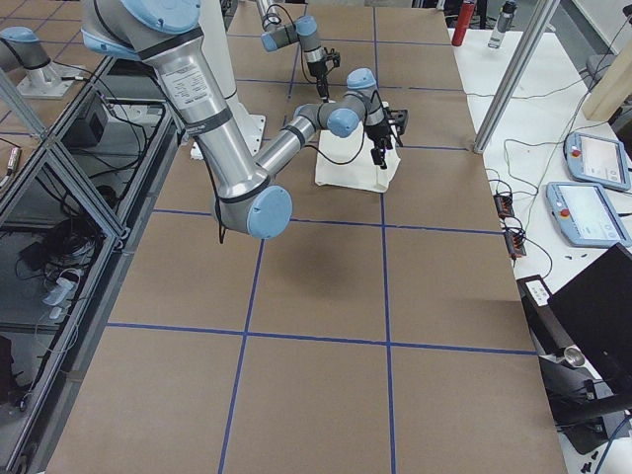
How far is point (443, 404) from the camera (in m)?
0.921
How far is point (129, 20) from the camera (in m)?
0.555
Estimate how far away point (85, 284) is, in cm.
189.0
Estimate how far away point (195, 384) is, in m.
0.945
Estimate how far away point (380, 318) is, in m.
1.051
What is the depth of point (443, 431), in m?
0.887
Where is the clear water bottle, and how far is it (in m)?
(504, 21), 1.973 m
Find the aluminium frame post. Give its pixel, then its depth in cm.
(541, 19), 101.9 cm
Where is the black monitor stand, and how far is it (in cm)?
(582, 332), 93.1 cm
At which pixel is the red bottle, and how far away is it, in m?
(464, 18), 1.975 m
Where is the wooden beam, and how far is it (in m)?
(613, 88), 1.583 m
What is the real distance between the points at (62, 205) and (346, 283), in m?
1.964
